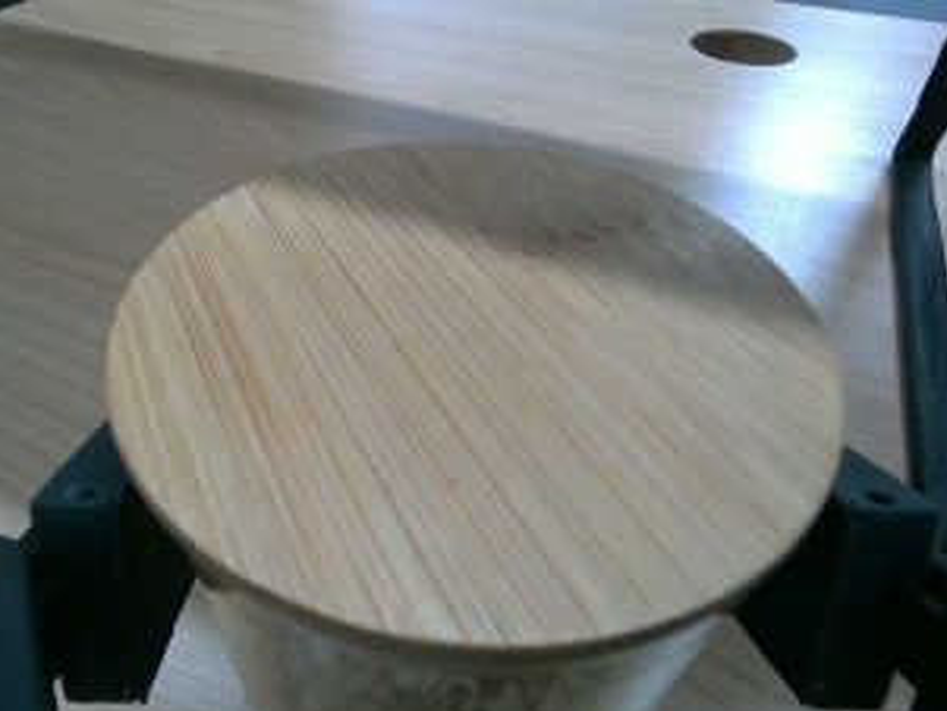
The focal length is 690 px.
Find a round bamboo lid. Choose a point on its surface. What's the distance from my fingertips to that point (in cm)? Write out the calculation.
Where the fingertips would meet: pixel (435, 416), depth ≈ 11.2 cm
Round bamboo lid: pixel (473, 385), depth ≈ 5.0 cm
Ahead = object depth − fingertip depth = 5.0 − 11.2 = -6.2 cm
Right of the fingertips ≈ -0.2 cm
Down from the fingertips ≈ -0.6 cm
Distance = √(ahead² + right² + down²) = √((-6.2)² + (-0.2)² + (-0.6)²) = 6.2 cm
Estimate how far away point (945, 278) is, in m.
0.20
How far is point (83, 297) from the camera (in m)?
0.20
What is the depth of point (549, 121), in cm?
28.0
